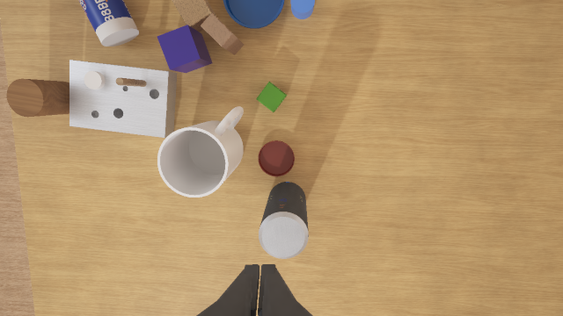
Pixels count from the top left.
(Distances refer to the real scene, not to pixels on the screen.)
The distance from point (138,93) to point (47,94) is 104mm.
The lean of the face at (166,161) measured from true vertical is 0 deg.
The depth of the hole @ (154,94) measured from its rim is 14mm.
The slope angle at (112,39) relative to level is 89 deg.
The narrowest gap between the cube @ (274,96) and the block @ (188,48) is 78mm.
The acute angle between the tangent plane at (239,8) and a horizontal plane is 0 deg.
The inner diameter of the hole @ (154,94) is 13mm.
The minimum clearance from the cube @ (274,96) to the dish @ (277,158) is 39mm.
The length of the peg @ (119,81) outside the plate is 59mm.
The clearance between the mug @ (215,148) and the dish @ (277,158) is 23mm.
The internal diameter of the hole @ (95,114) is 10mm.
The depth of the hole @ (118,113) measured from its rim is 20mm.
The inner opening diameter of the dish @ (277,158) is 48mm.
